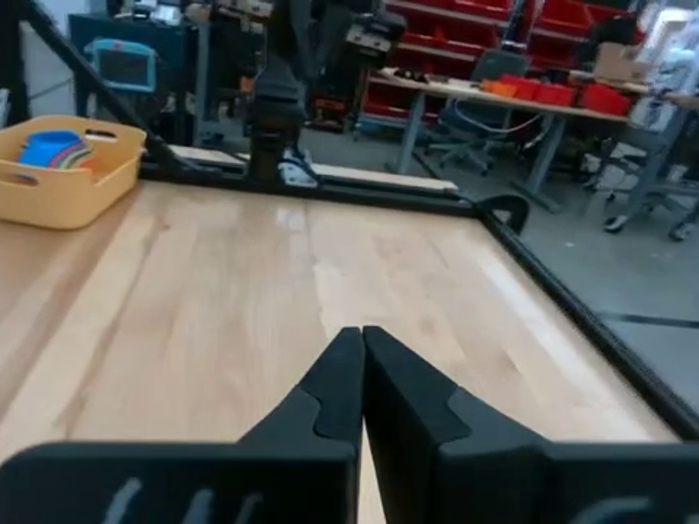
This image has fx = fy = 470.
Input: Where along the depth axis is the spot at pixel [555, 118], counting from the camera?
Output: 138 in
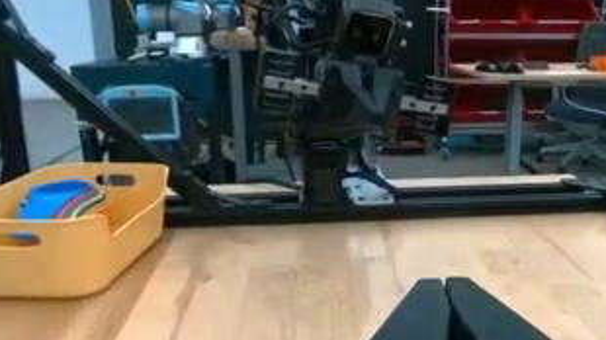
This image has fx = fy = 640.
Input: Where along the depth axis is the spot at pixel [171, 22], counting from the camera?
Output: 108 in
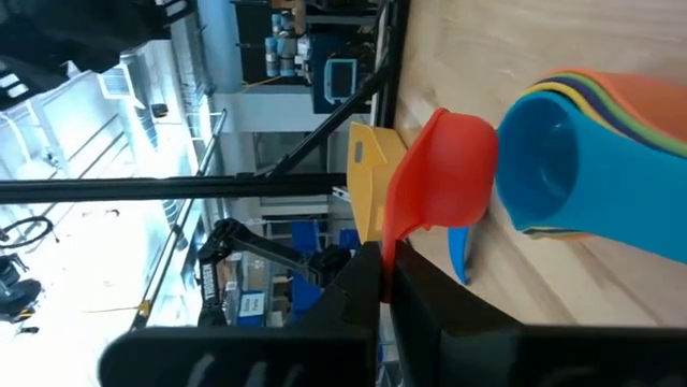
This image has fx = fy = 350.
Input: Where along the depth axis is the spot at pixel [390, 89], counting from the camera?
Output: 24 in
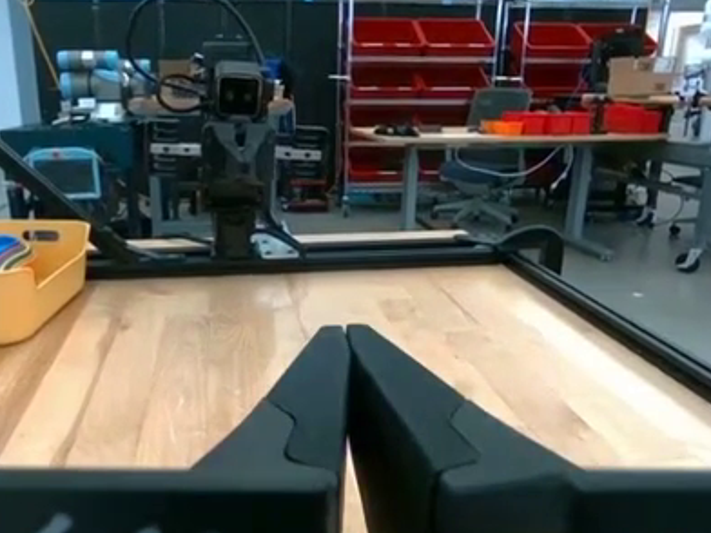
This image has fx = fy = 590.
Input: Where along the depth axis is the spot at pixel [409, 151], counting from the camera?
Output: 138 in
